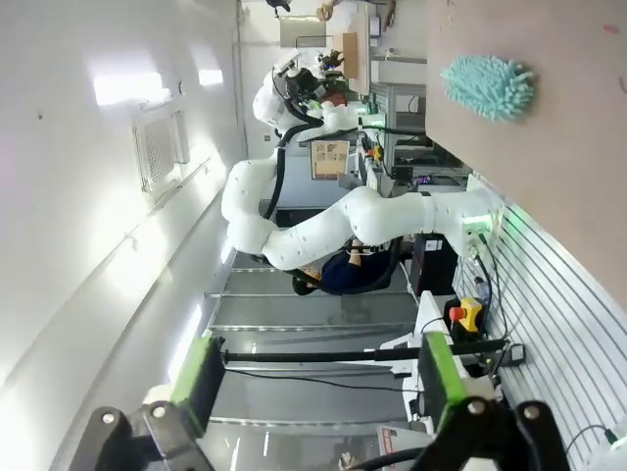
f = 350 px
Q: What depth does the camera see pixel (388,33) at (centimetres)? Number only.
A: 497
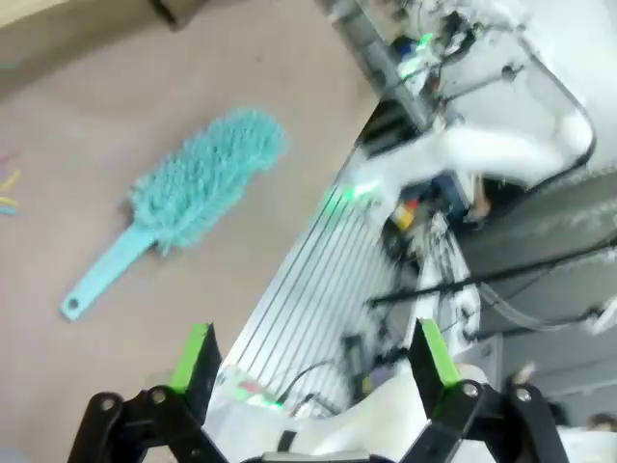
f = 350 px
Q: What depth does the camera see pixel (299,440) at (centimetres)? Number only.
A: 43
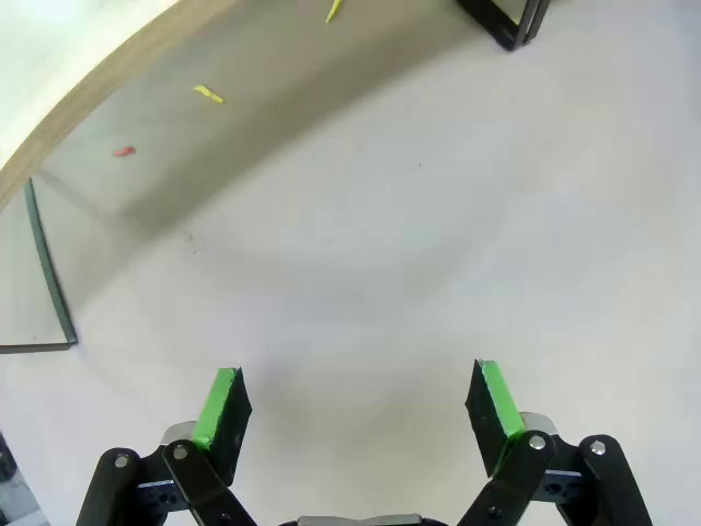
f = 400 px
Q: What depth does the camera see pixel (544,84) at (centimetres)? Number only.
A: 23
